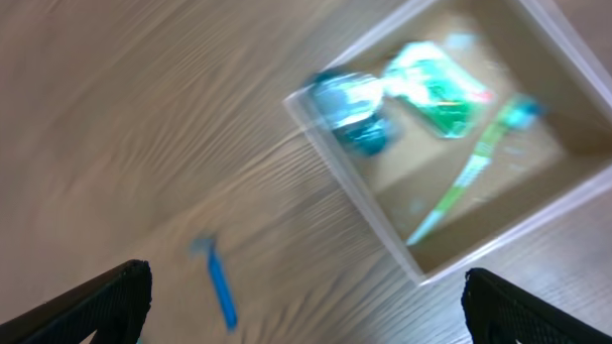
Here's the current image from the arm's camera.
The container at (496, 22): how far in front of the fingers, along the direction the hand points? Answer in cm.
Looks like 24.6 cm.
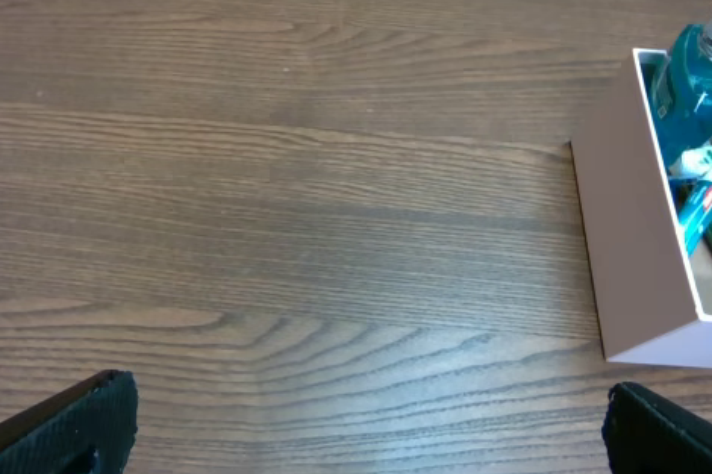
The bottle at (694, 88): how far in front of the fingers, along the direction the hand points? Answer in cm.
Looks like 20.6 cm.
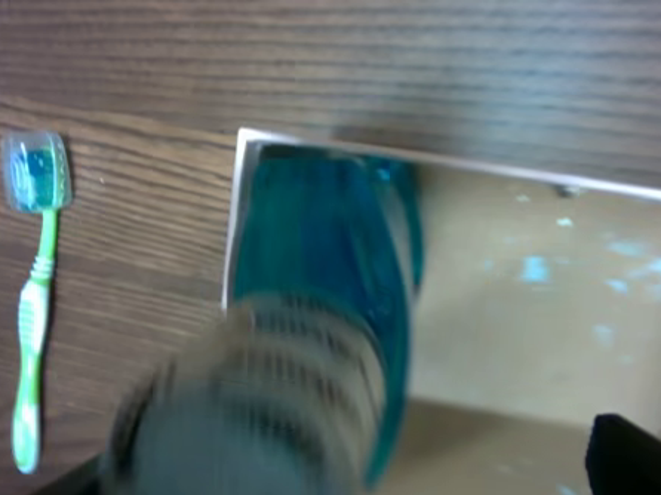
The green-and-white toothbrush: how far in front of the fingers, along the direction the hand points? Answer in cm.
Looks like 14.2 cm.
